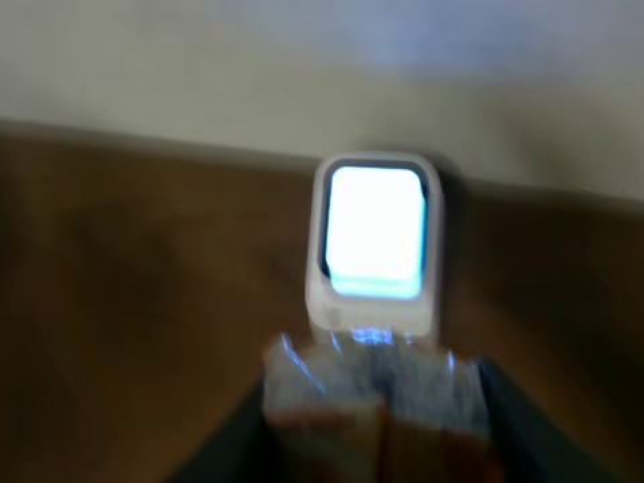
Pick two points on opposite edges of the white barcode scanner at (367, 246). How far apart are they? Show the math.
Physical size: about 8.9 cm
Edge pixels: (308, 245), (440, 249)
Apparent size = sqrt((440 - 308)^2 + (249 - 245)^2) = 132 px
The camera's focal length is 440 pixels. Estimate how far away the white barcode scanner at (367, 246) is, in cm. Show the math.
Distance from the camera = focal length * physical size / apparent size = 440 * 8.9 / 132 = 29.7 cm
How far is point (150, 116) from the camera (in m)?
0.409
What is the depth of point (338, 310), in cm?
29.5
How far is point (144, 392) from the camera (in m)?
0.335
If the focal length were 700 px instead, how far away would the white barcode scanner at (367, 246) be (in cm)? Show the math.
Distance from the camera = focal length * physical size / apparent size = 700 * 8.9 / 132 = 47.2 cm
